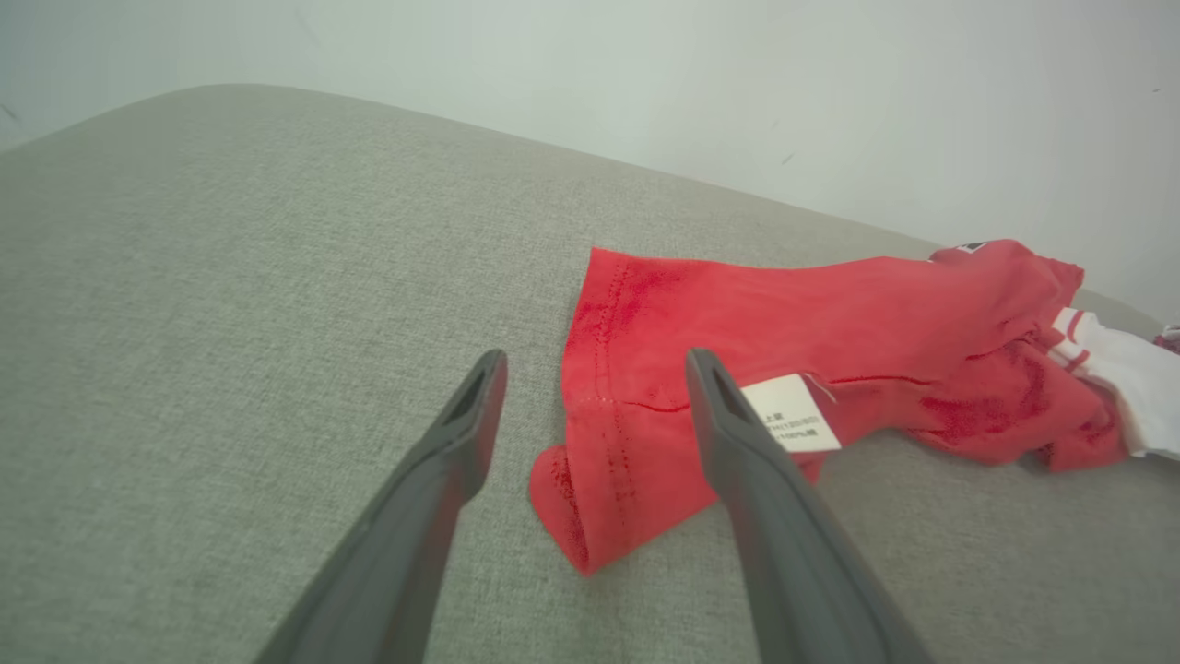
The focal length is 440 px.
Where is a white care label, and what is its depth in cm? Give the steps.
Location: (780, 399)
Endpoints: (770, 380), (809, 451)
Apparent size = √((809 − 770)² + (451 − 380)²) = 81 px
Actual size ≈ 2.7 cm
Depth = focal length × actual size ÷ apparent size = 440 × 2.7 ÷ 81 = 14.7 cm
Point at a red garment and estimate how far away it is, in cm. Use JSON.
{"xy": [919, 335], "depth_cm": 18.2}
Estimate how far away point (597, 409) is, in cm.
16.5
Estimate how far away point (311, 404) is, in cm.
15.6
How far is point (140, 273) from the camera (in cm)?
17.9
